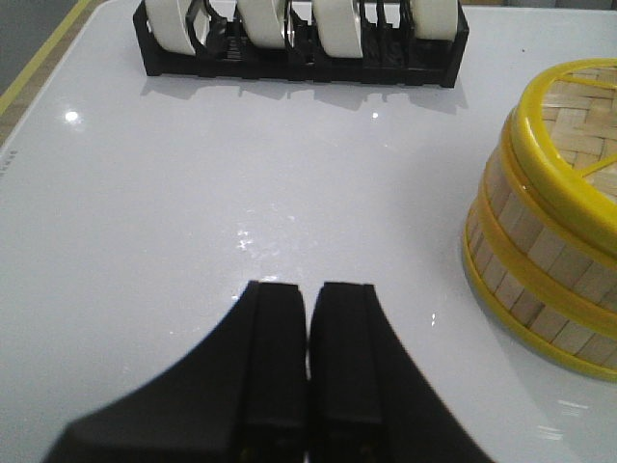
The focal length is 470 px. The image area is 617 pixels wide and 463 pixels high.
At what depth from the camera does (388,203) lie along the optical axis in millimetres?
479

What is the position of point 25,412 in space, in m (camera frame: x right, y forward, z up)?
(-0.202, 0.339, -0.144)

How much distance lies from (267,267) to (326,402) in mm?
349

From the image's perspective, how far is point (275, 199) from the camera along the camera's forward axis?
48.1 centimetres

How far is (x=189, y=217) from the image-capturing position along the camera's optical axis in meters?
0.462

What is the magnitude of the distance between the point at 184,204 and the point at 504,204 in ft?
0.968

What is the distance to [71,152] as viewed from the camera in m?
0.522

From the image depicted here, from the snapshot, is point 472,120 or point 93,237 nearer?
point 93,237

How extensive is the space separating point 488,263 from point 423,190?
127 millimetres

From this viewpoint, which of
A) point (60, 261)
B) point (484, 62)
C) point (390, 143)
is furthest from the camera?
point (484, 62)

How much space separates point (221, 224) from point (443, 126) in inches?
11.36

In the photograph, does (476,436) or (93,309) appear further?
(93,309)

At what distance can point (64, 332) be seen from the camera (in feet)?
1.249

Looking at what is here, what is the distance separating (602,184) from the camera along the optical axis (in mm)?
291

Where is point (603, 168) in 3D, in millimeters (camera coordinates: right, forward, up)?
(183, 296, 26)

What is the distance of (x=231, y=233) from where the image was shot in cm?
44.9

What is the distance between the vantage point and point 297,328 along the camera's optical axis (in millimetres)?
98

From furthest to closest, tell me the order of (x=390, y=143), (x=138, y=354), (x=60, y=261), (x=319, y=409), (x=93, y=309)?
(x=390, y=143) > (x=60, y=261) > (x=93, y=309) > (x=138, y=354) > (x=319, y=409)

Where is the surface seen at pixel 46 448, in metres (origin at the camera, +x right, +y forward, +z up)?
(-0.179, 0.323, -0.162)

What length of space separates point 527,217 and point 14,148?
1.704ft

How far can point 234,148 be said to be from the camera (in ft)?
1.742

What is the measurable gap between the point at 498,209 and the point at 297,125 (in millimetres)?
274

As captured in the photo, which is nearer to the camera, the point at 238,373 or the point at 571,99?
the point at 238,373
